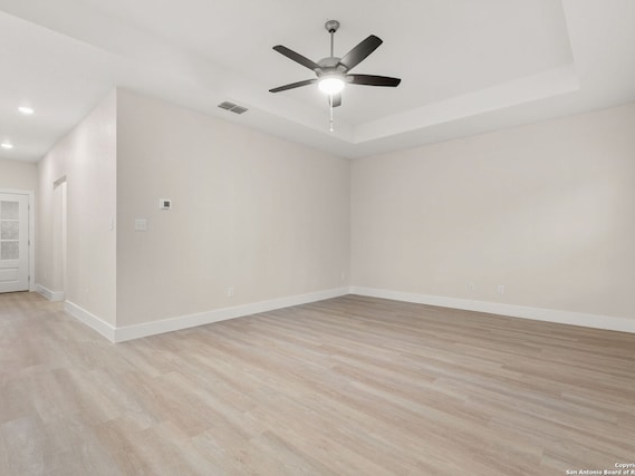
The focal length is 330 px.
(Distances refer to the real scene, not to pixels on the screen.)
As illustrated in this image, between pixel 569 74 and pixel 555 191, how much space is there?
1545 mm

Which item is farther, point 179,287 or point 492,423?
point 179,287

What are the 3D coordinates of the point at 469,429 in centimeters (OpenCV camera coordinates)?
(89, 113, 199)

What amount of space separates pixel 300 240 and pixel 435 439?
13.8ft

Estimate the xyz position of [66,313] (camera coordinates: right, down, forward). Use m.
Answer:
(-3.72, 1.12, 4.79)

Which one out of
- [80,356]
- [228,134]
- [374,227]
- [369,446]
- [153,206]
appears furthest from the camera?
[374,227]

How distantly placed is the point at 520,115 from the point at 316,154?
3158 millimetres

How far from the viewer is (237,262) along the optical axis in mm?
4769

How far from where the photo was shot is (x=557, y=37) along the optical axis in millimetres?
3288

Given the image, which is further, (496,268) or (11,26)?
(496,268)

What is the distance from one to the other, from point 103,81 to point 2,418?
10.3 ft

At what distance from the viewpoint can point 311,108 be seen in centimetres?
492

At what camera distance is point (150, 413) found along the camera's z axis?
2118 millimetres

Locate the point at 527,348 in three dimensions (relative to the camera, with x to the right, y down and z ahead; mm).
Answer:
(2148, 1134, 3514)

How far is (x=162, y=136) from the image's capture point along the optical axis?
12.9 feet

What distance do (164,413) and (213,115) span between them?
3603mm

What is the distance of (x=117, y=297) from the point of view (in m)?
3.55

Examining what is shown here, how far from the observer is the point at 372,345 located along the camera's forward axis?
3.57 m

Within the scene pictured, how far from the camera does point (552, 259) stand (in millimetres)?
4716

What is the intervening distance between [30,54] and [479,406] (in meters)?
4.70

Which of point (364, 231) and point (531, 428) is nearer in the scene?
point (531, 428)

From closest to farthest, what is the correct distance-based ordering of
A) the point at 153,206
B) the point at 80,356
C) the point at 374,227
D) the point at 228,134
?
the point at 80,356 → the point at 153,206 → the point at 228,134 → the point at 374,227

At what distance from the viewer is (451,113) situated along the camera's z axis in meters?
4.69
